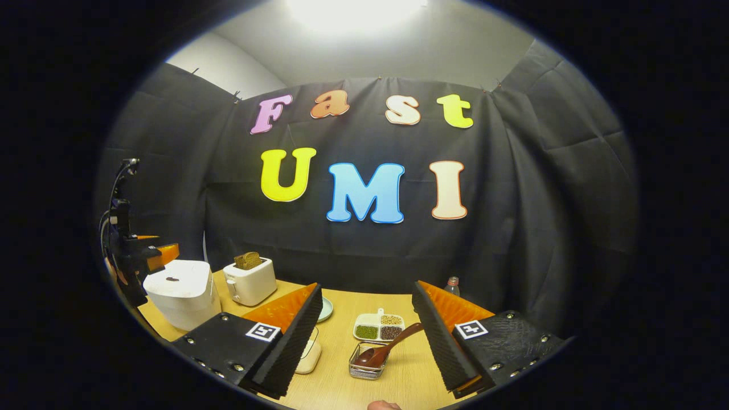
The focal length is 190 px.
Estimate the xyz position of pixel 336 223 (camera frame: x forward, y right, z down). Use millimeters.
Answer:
(837, -134, 78)

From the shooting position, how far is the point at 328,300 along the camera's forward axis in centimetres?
61.1

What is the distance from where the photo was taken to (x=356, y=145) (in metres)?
0.85

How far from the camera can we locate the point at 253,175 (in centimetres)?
88.2

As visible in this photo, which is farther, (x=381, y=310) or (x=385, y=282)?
(x=385, y=282)

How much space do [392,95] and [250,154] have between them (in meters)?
0.93

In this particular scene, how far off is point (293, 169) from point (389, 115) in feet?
1.97

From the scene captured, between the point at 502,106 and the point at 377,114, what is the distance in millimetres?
822

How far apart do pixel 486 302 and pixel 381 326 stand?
0.52m

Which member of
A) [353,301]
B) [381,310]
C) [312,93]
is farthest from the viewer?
[312,93]

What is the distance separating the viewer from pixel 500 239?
65.6 centimetres

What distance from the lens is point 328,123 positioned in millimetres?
878

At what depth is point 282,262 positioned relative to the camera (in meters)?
0.85

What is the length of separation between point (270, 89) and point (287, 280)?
2.84 metres

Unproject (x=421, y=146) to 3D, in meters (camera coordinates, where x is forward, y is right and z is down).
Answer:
(0.823, 0.273, -0.348)

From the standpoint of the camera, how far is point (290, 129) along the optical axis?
35.22 inches

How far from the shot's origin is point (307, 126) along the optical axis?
88.8cm

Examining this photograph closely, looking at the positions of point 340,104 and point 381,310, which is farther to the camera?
point 340,104

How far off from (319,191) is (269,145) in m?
0.46

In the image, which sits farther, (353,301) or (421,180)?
(421,180)

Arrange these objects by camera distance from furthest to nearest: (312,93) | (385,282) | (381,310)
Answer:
(312,93) → (385,282) → (381,310)

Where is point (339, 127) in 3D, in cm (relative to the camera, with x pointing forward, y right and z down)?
(87.0, -13.8, -48.0)

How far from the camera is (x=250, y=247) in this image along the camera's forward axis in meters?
0.85
